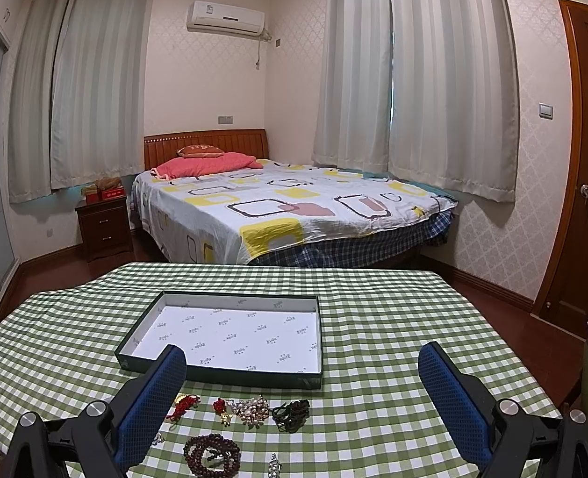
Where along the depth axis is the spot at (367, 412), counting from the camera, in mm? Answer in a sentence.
The spot at (367, 412) is at a depth of 325 mm.
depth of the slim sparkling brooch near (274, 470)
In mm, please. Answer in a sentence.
The distance between the camera and the slim sparkling brooch near (274, 470) comes out to 243 mm.
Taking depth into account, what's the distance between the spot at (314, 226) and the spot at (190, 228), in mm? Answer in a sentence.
The distance separating the spot at (314, 226) and the spot at (190, 228) is roughly 518 mm.
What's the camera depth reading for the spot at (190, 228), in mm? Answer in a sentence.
The camera sees the spot at (190, 228) at a depth of 1132 mm.
